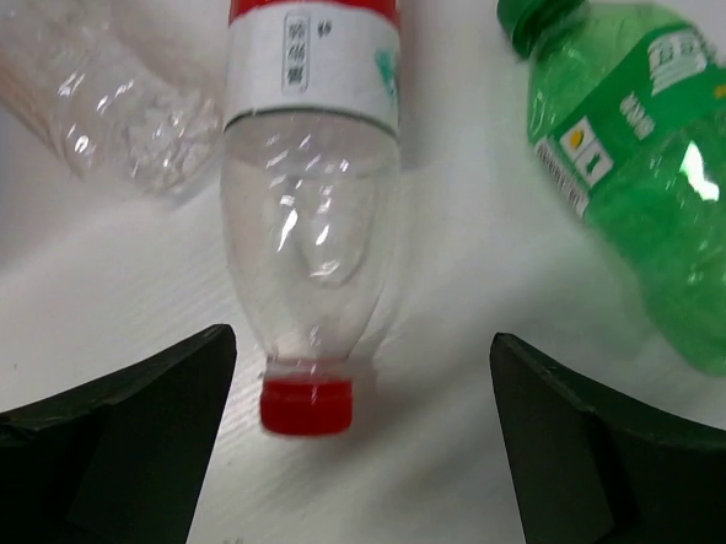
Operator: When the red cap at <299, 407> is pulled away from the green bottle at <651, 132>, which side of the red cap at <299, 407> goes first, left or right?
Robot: Left.
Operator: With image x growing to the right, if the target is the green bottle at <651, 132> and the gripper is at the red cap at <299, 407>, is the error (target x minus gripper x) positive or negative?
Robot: Positive.
